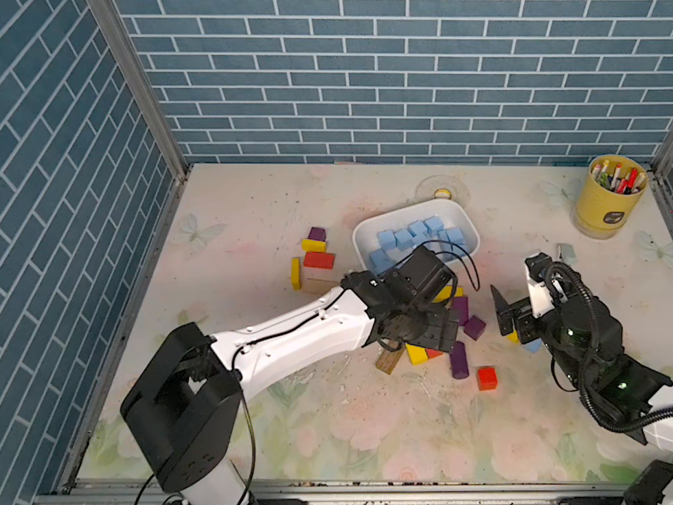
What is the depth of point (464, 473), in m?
0.804
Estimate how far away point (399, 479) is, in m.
0.805
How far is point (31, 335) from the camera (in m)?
0.768
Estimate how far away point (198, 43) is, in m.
1.010
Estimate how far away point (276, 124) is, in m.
1.181
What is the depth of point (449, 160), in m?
1.254
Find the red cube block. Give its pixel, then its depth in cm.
(487, 376), 88.1 cm
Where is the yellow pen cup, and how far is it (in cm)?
(614, 184), 106.8 cm
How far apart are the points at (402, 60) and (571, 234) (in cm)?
52.6
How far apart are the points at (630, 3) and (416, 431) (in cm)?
86.6
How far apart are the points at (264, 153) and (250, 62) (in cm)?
25.7
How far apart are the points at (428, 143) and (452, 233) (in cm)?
26.1
